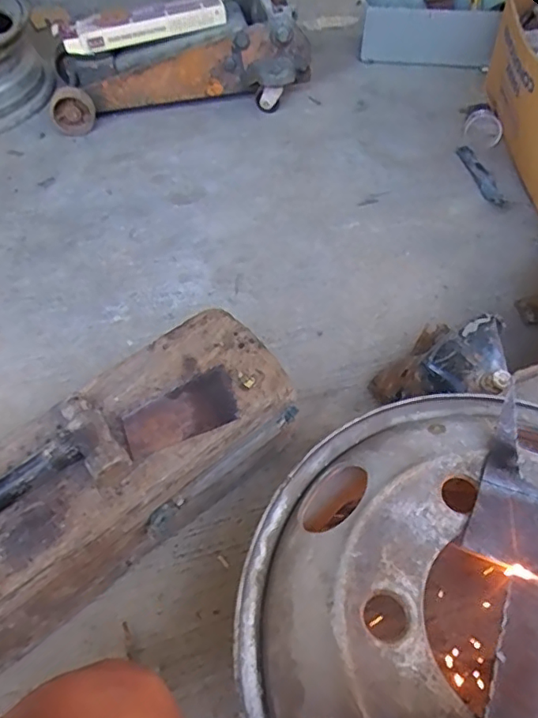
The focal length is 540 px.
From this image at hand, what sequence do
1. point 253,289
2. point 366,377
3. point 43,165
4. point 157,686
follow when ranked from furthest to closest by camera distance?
point 43,165, point 253,289, point 366,377, point 157,686

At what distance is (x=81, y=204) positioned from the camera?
102.6 centimetres

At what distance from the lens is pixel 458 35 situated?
4.227 ft

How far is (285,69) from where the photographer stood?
3.841ft

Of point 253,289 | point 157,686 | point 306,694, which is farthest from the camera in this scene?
point 253,289

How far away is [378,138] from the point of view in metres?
1.149

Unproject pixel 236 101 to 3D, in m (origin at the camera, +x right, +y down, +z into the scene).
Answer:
(-0.073, -0.582, 1.213)

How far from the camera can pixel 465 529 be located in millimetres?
444

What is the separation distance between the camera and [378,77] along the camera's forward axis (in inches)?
51.26

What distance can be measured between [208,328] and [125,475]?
0.201m

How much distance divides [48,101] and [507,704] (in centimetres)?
134.0

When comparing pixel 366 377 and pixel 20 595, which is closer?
pixel 20 595

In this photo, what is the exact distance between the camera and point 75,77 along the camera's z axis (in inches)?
47.13

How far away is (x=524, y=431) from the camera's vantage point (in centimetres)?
53.2

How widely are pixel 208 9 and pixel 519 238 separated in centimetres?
78.3

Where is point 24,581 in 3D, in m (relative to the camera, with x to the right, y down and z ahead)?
(-0.223, 0.202, 0.500)

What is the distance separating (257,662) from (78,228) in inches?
31.77

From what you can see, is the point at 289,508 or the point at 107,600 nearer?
the point at 289,508

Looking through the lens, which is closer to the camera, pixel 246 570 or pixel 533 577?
pixel 533 577

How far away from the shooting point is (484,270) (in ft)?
2.959

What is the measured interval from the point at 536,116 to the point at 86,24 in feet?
2.969

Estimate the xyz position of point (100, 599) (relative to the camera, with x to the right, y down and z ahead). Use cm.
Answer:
(-18.8, 27.0, 61.6)

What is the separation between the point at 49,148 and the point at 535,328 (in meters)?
0.992
